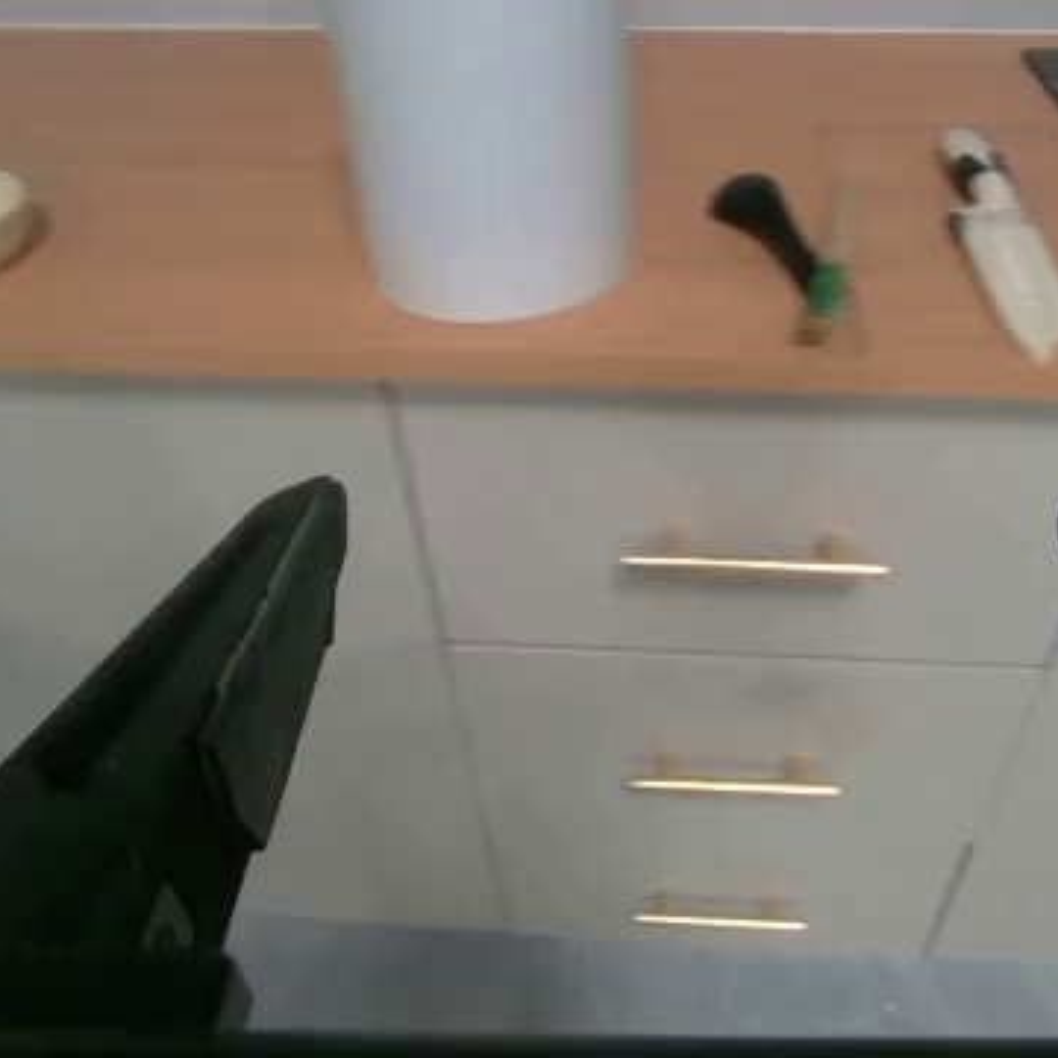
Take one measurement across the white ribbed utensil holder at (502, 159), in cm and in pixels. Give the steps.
Physical span ≈ 12.9 cm
Opposite edges: (351, 163), (630, 156)
Span in pixels = √((630 - 351)² + (163 - 156)²) = 279 px
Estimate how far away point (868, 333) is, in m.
0.460
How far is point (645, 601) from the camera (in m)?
0.554
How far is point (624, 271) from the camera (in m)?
0.494
